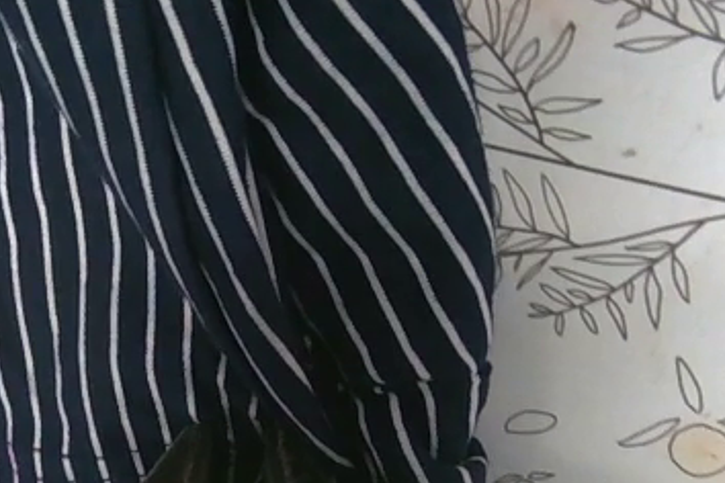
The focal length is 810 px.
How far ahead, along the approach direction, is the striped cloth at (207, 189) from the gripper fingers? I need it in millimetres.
11 mm
